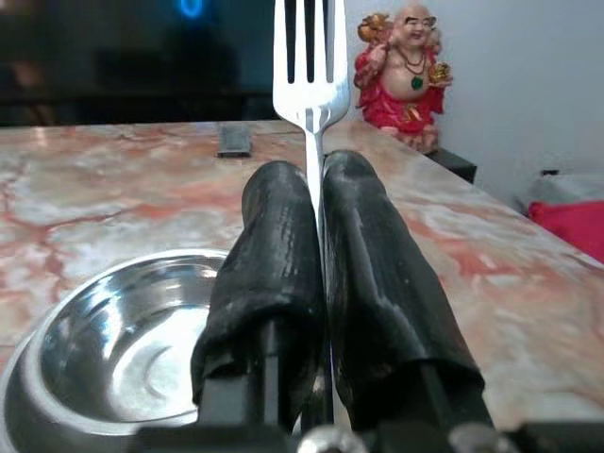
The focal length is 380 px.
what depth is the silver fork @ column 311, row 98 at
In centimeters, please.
The photo places the silver fork @ column 311, row 98 at a depth of 11.3 cm.
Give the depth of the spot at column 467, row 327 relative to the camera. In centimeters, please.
From the viewpoint of this photo, the spot at column 467, row 327 is 30.0 cm away.
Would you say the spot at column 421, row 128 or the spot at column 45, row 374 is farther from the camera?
Of the spot at column 421, row 128 and the spot at column 45, row 374, the one farther from the camera is the spot at column 421, row 128.
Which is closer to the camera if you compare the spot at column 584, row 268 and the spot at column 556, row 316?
Checking the spot at column 584, row 268 against the spot at column 556, row 316, the one with less depth is the spot at column 556, row 316.
